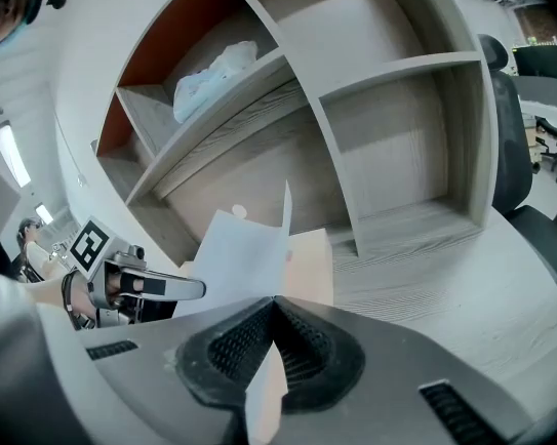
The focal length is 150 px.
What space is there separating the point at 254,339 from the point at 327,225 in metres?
0.355

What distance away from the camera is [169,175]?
419 mm

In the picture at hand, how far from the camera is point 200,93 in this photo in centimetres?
18.1

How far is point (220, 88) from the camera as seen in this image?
6.38 inches

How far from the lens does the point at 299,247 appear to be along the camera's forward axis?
0.971 ft

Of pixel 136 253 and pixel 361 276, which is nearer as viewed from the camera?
pixel 136 253

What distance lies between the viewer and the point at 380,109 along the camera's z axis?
220mm

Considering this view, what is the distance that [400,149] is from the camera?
0.816 ft

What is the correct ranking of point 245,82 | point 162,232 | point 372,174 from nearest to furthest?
point 245,82 < point 372,174 < point 162,232

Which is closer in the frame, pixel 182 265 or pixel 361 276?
pixel 361 276

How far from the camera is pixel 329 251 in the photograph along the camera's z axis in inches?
11.47

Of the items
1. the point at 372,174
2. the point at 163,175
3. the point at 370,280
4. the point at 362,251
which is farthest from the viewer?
the point at 163,175

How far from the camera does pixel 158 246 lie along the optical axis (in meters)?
0.478

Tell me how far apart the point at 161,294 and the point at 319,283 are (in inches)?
8.15

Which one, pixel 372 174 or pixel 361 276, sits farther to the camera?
pixel 372 174

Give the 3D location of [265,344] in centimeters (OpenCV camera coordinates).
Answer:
(-0.9, 8.7, 9.3)

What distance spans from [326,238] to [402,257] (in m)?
0.144

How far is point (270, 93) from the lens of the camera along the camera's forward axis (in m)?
0.240

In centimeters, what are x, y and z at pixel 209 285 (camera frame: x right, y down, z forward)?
(-9.2, 8.5, 18.8)

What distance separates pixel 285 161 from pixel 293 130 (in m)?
0.070

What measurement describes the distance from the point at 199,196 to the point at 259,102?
0.337m

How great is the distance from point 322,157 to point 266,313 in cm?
30.7

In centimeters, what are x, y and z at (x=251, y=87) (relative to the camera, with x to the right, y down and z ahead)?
(-3.9, -20.2, 18.6)
